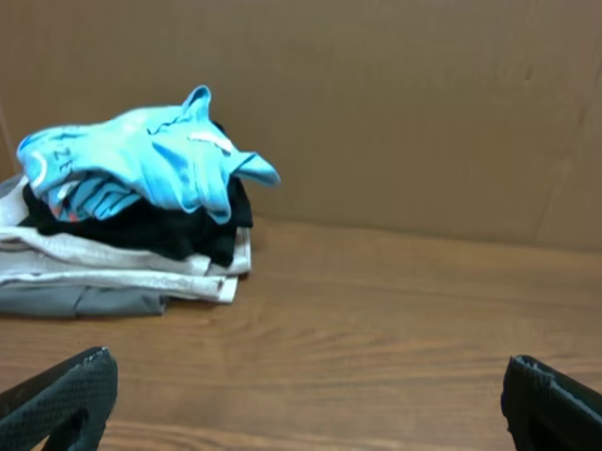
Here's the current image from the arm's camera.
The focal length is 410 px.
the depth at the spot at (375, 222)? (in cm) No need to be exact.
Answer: I'd estimate 63 centimeters.
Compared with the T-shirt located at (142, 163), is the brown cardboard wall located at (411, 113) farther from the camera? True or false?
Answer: True
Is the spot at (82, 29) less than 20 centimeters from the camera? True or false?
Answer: False
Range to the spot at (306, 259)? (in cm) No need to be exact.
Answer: Its depth is about 53 centimeters.
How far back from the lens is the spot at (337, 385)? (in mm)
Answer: It's 342 millimeters away.
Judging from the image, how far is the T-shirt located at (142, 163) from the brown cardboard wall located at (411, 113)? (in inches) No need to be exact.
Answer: roughly 14 inches
